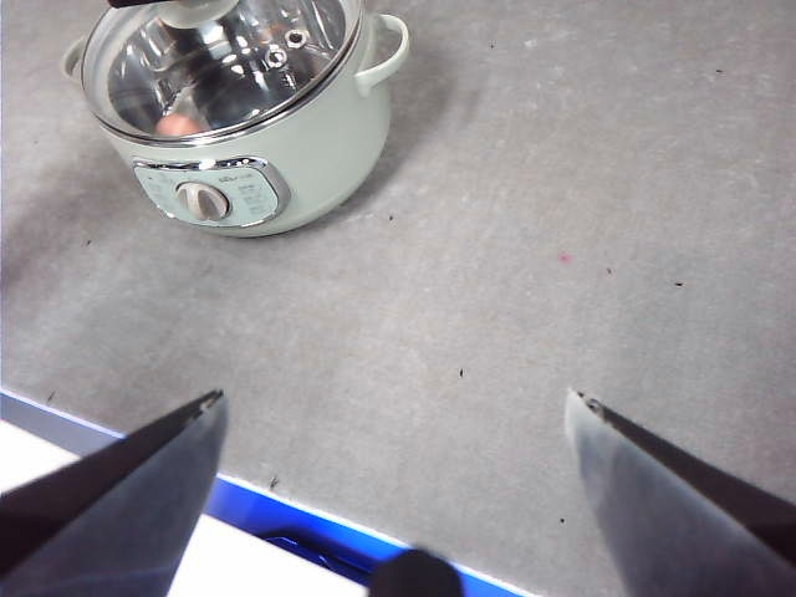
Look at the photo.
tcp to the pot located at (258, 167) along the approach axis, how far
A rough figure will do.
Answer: 31 cm.
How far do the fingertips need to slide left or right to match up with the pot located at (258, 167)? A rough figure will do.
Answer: 11 cm to the left.
